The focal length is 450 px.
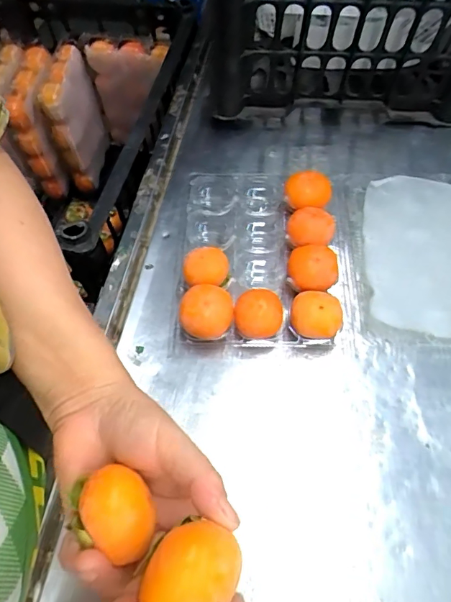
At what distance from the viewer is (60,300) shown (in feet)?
0.92

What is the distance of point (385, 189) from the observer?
51.7cm

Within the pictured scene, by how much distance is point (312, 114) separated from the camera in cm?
58.8

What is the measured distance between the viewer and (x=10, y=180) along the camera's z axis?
284 mm

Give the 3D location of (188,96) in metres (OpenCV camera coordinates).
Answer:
(-0.053, -0.289, 0.630)

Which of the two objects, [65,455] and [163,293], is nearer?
[65,455]

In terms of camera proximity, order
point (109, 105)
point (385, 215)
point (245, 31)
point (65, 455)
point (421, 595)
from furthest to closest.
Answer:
point (109, 105) → point (245, 31) → point (385, 215) → point (421, 595) → point (65, 455)

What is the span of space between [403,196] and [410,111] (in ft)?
0.50

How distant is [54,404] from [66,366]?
0.077 feet

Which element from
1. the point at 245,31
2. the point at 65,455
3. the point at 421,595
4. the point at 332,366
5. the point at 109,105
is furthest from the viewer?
the point at 109,105

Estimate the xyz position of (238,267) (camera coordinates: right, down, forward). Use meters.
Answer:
(0.014, -0.037, 0.494)

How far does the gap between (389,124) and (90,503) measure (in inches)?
23.23

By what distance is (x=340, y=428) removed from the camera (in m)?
0.41

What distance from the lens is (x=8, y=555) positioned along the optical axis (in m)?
0.26

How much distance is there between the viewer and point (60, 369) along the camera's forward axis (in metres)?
0.27

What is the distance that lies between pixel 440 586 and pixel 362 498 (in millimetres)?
80

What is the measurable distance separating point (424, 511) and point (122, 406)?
0.28 m

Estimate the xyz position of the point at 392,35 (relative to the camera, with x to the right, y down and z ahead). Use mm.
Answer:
(209, -333, 561)

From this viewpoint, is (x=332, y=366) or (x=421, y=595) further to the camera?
(x=332, y=366)

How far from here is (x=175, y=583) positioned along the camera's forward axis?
192 mm

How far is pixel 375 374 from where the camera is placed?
1.417 feet

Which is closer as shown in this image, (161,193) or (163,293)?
(163,293)

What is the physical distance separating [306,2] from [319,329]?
347 millimetres
